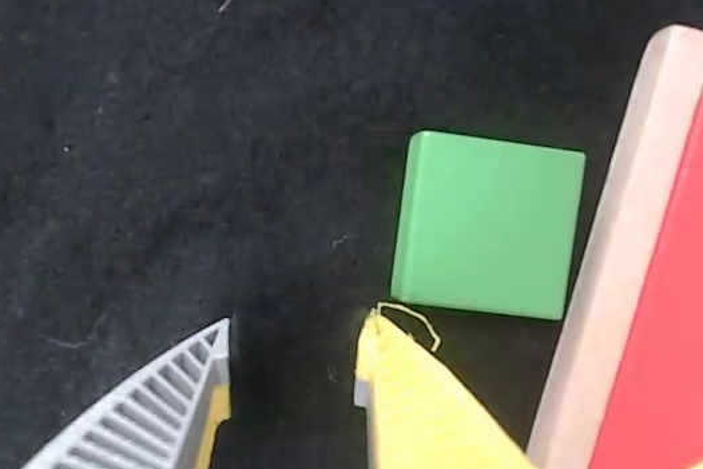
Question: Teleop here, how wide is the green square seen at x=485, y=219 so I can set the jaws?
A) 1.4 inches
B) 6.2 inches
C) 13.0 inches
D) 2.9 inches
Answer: A

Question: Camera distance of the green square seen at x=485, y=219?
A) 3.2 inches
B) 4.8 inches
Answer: B

